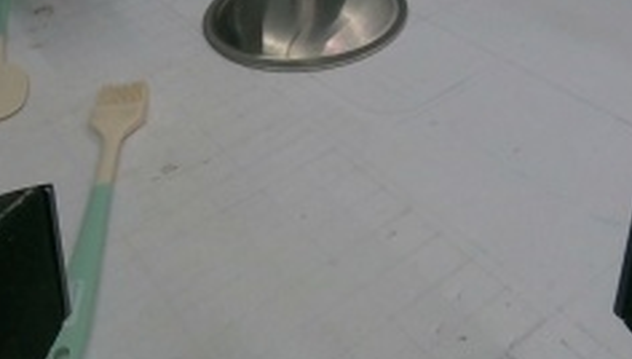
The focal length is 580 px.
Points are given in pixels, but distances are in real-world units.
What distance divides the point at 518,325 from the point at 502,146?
0.11 m

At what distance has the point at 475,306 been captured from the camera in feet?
0.81

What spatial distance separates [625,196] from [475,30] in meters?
0.16

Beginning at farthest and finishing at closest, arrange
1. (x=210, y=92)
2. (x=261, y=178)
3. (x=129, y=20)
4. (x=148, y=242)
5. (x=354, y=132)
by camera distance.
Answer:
1. (x=129, y=20)
2. (x=210, y=92)
3. (x=354, y=132)
4. (x=261, y=178)
5. (x=148, y=242)

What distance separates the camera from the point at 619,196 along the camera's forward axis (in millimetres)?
286

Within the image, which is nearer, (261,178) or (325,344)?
(325,344)

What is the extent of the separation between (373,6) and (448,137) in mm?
139

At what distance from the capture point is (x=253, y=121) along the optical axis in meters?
0.34

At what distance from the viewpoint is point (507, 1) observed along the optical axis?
42.0 cm

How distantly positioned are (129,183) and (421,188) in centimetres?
15.4

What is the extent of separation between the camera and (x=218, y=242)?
277mm

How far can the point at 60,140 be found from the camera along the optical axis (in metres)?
0.34

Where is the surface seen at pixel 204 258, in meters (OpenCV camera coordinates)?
(-0.052, 0.037, 0.271)

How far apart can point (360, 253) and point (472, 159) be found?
3.35 inches

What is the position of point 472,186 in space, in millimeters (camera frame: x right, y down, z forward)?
(77, 3, 295)

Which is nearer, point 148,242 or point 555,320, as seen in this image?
point 555,320

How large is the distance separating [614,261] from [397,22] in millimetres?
214

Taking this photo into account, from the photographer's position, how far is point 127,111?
1.135ft

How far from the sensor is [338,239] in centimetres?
27.6

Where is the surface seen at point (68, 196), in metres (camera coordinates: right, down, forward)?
(-0.134, 0.009, 0.305)

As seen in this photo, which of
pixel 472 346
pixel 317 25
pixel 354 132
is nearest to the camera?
pixel 472 346

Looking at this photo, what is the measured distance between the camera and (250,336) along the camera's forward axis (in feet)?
0.79

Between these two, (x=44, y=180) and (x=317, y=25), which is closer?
(x=44, y=180)
